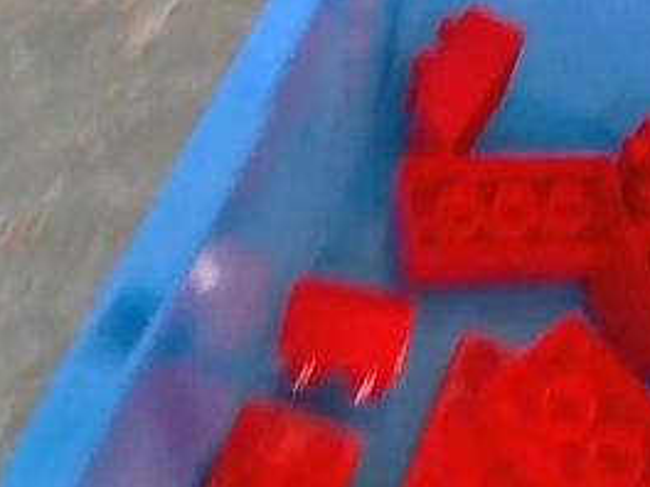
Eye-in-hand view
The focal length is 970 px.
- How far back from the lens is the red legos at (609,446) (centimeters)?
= 22.1
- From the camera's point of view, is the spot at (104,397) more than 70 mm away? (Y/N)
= Y
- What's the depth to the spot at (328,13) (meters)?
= 0.198
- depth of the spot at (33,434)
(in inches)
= 5.8
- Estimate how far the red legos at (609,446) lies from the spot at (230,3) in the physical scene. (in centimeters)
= 19.5
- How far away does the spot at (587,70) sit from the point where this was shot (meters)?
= 0.294
